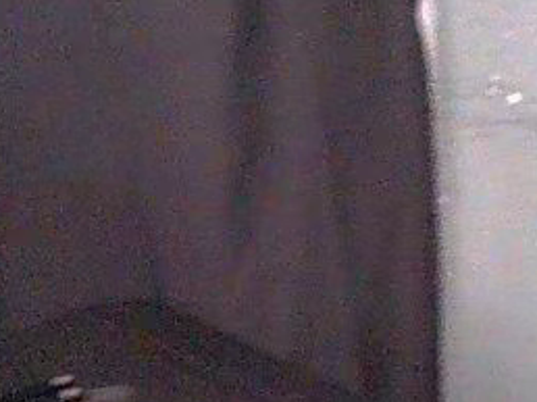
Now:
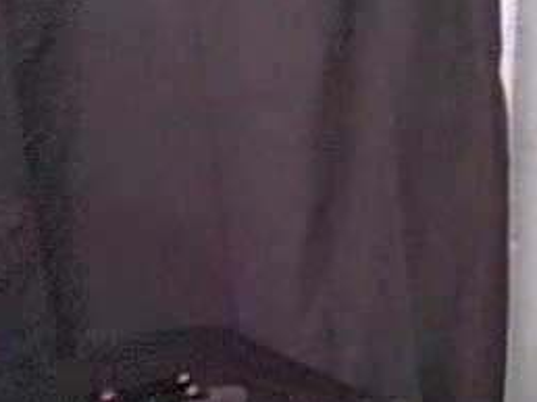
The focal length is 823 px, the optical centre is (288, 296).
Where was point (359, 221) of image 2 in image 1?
[282, 181]
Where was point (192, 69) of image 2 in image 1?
[94, 31]
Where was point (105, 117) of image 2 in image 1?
[3, 87]
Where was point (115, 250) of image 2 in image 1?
[27, 227]
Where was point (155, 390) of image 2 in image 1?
[29, 395]
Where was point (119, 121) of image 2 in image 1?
[19, 91]
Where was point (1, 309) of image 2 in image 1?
out of view
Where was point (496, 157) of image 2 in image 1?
[418, 108]
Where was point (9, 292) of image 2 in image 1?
out of view
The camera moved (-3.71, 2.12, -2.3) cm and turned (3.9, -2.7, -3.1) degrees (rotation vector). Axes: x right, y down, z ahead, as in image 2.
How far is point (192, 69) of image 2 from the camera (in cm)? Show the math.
Match in image 1: (94, 31)
Lens distortion: small
Corrected for the turn = (94, 31) rotated by (-3.9, 2.7, 3.1) degrees = (151, 85)
Shift in x = 151 − 192 = -41 px
Pixels from centre = 151 − 288 = -137 px
Depth = (focal length × move right − pixels from centre × move ahead) ÷ shift = (823 × (-3.71) − (-137) × (-2.3)) ÷ (-41) = (-3053.33 − 315.1) ÷ (-41) = -3368.43 ÷ (-41) = 82.2 cm
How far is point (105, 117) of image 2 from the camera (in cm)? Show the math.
Match in image 1: (3, 87)
Lens distortion: small
Corrected for the turn = (3, 87) rotated by (-3.9, 2.7, 3.1) degrees = (60, 135)
Shift in x = 60 − 105 = -45 px
Pixels from centre = 60 − 288 = -228 px
Depth = (focal length × move right − pixels from centre × move ahead) ÷ shift = (823 × (-3.71) − (-228) × (-2.3)) ÷ (-45) = (-3053.33 − 524.4) ÷ (-45) = -3577.73 ÷ (-45) = 79.5 cm
